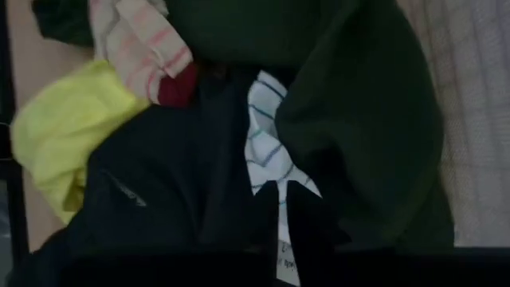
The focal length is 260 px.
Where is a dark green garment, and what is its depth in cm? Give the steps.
Position in the image: (360, 120)
Endpoints: (284, 143), (416, 39)
Size in the image = √((416 − 284)² + (143 − 39)²) = 168 px
True size ≈ 11.4 cm
Depth = focal length × true size / size in the image = 260 × 11.4 / 168 = 17.6 cm
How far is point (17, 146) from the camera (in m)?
0.234
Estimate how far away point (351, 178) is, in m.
0.196
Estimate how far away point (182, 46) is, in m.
0.212
